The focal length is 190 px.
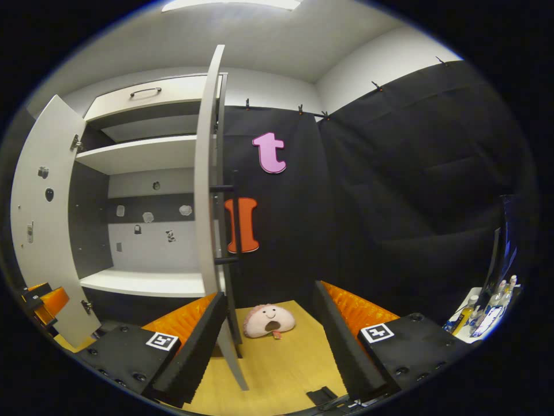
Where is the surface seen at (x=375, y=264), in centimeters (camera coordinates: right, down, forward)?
(52.3, 32.9, 82.5)

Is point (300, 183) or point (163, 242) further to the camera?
point (300, 183)

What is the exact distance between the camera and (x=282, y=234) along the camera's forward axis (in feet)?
3.437

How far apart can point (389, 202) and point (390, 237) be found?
0.188m

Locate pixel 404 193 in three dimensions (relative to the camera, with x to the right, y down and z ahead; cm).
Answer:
(58.5, -7.6, 69.5)

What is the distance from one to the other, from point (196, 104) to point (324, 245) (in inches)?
40.91

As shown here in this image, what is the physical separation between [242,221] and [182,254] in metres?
0.410

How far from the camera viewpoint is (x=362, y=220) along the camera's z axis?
93.0 cm

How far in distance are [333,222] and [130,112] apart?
1185 millimetres

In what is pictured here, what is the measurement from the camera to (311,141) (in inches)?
44.77

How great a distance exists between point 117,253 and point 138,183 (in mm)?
378

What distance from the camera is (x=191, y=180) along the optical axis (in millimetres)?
700

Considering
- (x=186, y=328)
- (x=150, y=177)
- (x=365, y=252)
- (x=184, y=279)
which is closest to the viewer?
(x=186, y=328)

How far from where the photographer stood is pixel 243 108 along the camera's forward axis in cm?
107.9

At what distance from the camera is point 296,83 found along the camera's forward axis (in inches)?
66.53

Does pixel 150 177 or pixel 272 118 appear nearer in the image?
pixel 150 177

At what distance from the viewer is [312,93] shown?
1734 millimetres

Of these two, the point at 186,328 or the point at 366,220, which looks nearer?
the point at 186,328

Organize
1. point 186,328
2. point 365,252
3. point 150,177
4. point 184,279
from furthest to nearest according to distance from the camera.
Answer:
point 365,252 → point 150,177 → point 184,279 → point 186,328

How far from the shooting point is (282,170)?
1084mm

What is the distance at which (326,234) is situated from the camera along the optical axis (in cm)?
109.0

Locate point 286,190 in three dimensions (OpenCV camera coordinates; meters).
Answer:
(0.057, -0.113, 1.077)

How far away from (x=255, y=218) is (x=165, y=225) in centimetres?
50.0
